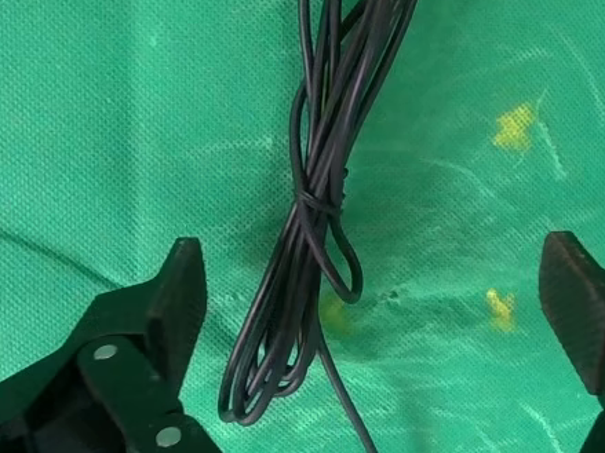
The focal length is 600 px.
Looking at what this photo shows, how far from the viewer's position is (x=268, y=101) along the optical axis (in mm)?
167

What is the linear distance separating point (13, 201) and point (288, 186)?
7.3 centimetres

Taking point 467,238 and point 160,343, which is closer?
point 160,343

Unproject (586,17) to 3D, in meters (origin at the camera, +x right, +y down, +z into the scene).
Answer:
(0.087, -0.064, 0.179)

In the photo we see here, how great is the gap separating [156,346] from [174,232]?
5.7 centimetres

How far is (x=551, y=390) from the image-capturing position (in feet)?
0.663

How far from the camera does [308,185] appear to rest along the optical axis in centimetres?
16.4

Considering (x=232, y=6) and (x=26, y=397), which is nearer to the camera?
(x=26, y=397)

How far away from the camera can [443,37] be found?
17.2 cm

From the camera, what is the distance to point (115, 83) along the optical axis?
0.159 m

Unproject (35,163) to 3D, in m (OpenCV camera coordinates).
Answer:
(-0.069, -0.016, 0.160)

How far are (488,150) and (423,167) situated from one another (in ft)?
0.071

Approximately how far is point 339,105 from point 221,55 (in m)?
0.035

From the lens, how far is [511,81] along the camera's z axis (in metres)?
0.179

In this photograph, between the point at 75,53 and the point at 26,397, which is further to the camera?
the point at 75,53

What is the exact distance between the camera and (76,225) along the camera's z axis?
0.539 ft

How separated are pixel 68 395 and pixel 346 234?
0.095 metres

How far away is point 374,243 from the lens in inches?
7.09

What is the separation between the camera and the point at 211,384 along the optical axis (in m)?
0.180

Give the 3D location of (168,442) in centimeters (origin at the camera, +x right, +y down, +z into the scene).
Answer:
(-1.8, 3.0, 8.4)
